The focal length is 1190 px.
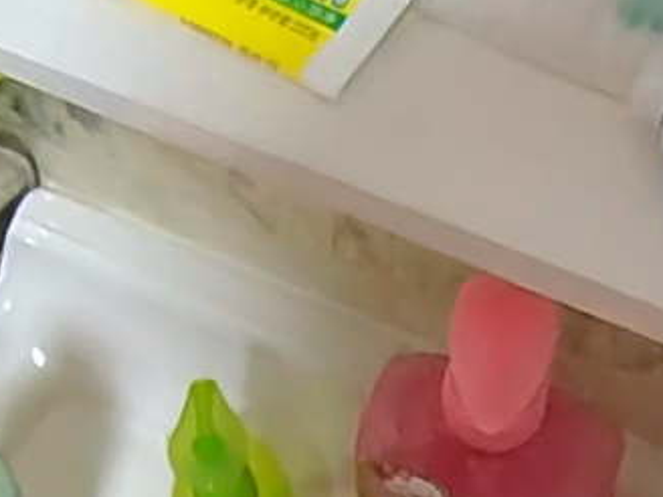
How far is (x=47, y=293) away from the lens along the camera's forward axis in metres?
0.67

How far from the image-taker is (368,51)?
32.9 cm

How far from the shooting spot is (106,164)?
62.9 cm

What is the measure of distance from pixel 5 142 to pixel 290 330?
0.19 meters

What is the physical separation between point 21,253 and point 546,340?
0.38 meters

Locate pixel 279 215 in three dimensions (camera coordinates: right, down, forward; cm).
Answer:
(-2.6, -1.7, 59.1)

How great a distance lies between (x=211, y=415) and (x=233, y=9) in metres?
0.20

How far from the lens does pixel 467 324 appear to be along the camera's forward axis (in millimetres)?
383

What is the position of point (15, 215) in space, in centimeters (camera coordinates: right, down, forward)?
(-18.1, -1.9, 67.0)

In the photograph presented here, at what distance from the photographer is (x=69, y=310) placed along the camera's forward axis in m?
0.67

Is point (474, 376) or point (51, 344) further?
point (51, 344)

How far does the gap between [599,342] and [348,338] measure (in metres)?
0.12

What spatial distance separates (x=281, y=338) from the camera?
619mm

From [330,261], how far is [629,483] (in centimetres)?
17.7

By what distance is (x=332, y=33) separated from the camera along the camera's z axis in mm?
332

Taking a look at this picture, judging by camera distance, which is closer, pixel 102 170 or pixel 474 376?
pixel 474 376

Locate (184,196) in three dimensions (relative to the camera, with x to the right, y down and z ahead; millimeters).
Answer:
(-76, -27, 612)

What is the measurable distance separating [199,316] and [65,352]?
0.08 metres

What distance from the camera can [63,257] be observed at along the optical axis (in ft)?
2.20

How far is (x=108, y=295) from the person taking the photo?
0.67 meters
